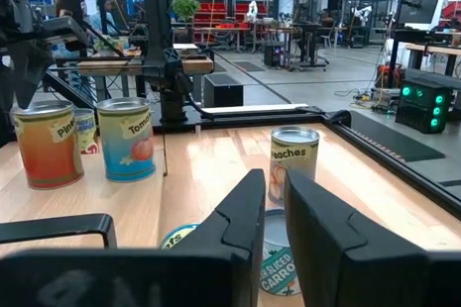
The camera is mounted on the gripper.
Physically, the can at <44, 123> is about 0.110 m in length.
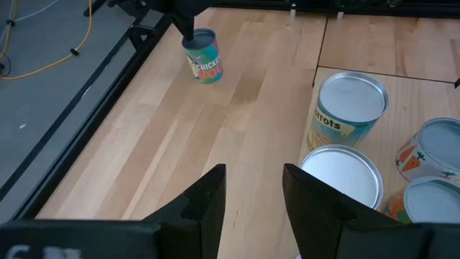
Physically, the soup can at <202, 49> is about 0.104 m in length.
